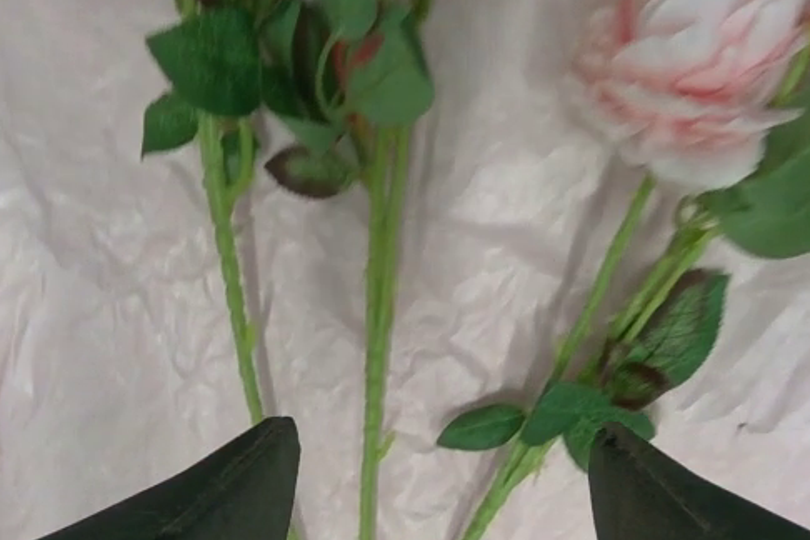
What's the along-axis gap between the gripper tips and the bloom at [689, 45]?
about 9.5 cm

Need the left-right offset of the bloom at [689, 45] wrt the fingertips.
6.4 cm right

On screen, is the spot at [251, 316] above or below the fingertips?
above

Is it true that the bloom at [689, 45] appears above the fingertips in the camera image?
yes

